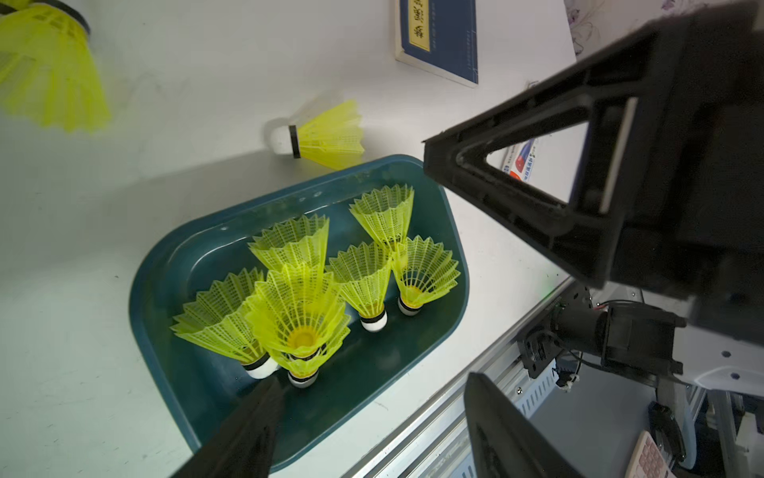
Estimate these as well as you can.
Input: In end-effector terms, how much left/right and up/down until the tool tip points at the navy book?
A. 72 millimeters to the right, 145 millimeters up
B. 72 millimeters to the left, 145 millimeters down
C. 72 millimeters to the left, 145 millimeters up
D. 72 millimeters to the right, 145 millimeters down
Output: A. 72 millimeters to the right, 145 millimeters up
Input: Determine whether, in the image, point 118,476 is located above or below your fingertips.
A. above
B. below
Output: B. below
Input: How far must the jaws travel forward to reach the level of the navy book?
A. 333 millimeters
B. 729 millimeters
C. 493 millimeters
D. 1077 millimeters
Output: A. 333 millimeters
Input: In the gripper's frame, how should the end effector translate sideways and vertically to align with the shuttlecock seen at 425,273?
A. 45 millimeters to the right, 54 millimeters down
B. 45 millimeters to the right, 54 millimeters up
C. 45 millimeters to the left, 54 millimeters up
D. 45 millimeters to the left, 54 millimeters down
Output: A. 45 millimeters to the right, 54 millimeters down
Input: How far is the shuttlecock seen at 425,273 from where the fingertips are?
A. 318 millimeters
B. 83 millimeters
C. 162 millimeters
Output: C. 162 millimeters
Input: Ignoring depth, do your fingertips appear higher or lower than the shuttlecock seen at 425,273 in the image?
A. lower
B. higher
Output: A. lower
